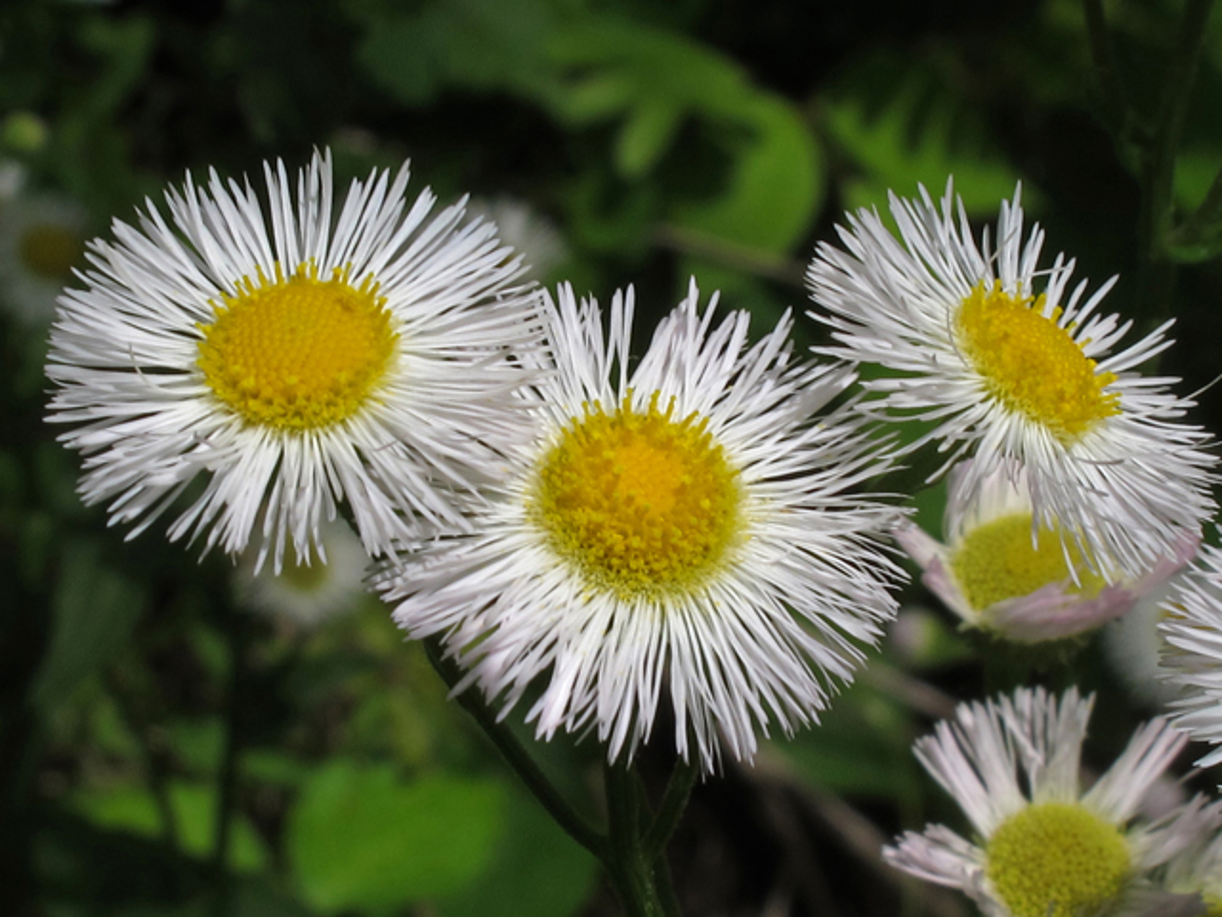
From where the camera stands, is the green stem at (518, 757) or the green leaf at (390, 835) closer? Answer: the green stem
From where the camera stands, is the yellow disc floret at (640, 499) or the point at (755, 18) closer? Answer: the yellow disc floret at (640, 499)
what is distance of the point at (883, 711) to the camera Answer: 15.0 centimetres
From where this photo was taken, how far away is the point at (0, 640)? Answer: 14.1 centimetres
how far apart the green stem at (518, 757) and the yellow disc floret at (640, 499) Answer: 1.1 centimetres
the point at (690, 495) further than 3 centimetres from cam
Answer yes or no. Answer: yes
